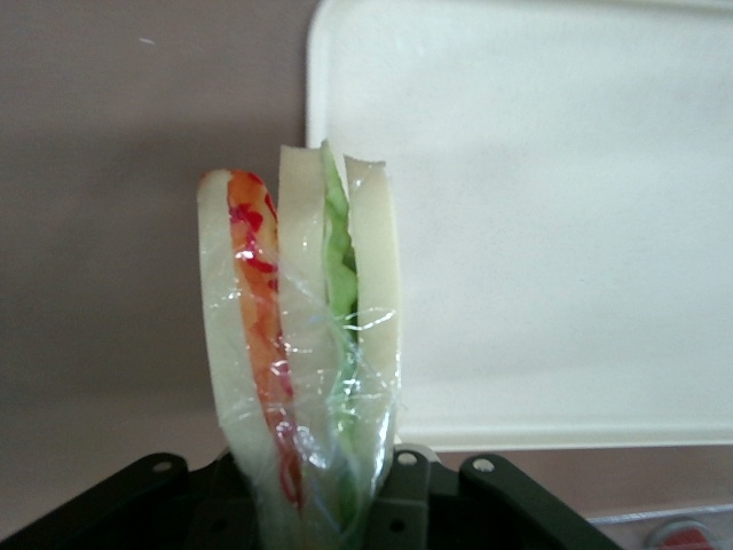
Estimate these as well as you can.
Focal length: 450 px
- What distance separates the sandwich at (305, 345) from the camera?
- 10.5 cm
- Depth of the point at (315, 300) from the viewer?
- 10.9 cm
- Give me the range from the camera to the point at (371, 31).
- 19.9 cm
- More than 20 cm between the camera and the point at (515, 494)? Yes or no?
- no
